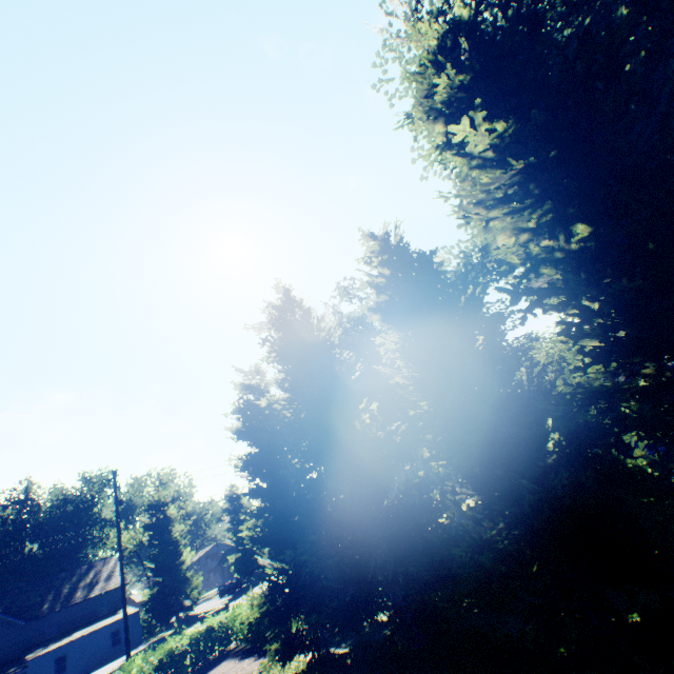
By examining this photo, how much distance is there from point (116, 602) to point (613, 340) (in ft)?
201

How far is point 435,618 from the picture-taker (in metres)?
8.88

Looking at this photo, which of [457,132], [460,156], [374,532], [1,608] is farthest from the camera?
[1,608]

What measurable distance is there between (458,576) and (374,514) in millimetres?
2946

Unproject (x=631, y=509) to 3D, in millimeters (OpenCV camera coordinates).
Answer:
(6090, 3563, 6973)

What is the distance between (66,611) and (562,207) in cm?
6183

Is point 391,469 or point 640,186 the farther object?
point 391,469

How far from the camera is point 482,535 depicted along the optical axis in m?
8.07

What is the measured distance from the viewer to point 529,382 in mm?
8391

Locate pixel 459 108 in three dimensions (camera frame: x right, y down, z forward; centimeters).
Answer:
(342, -635, 938)

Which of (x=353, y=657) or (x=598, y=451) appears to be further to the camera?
(x=353, y=657)

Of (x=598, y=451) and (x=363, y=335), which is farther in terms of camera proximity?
(x=363, y=335)

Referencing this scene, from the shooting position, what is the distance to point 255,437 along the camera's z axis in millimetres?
15609

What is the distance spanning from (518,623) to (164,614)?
4464 cm

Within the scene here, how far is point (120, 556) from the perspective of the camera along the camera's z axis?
20078 mm

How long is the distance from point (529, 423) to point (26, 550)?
66916 millimetres

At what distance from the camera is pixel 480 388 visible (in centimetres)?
953

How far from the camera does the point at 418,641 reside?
33.6ft

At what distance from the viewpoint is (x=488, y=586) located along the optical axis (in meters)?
7.84

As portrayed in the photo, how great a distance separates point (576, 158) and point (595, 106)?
1.60m

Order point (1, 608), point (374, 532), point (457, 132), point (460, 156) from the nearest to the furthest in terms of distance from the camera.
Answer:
point (457, 132) → point (460, 156) → point (374, 532) → point (1, 608)

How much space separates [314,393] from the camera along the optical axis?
1247 centimetres

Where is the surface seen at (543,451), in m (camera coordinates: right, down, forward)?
(5.15, 2.84, 8.39)
